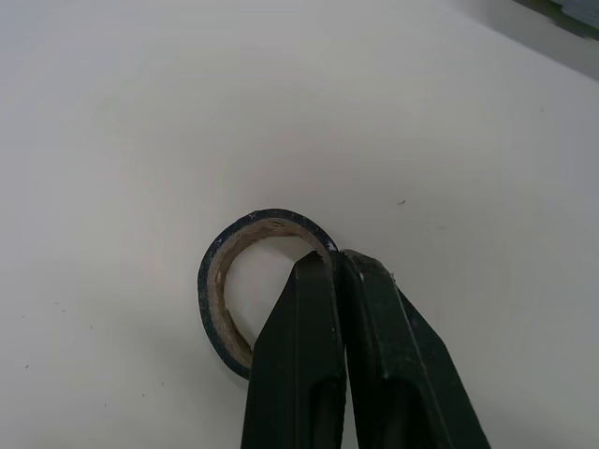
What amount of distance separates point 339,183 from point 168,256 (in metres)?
0.055

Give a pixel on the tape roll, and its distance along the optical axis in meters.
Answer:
[213, 310], 0.092 meters

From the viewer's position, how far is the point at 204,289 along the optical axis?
0.097 metres

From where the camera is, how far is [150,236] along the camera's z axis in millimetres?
111

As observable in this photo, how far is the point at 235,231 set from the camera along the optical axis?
0.100 meters

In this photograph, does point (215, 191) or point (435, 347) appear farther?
point (215, 191)

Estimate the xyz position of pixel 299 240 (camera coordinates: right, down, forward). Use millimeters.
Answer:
(0, 5, 107)

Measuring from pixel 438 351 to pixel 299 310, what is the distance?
2.6 cm

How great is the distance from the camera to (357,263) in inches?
3.25

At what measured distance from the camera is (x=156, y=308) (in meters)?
0.105

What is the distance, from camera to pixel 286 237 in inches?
4.22

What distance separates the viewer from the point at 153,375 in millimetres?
100

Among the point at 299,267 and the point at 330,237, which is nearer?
the point at 299,267

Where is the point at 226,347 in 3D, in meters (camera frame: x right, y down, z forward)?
(-0.018, 0.030, 0.088)

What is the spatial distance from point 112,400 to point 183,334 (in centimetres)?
2.6

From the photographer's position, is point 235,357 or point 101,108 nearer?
point 235,357

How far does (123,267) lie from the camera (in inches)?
4.30

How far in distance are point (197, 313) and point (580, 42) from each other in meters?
0.148
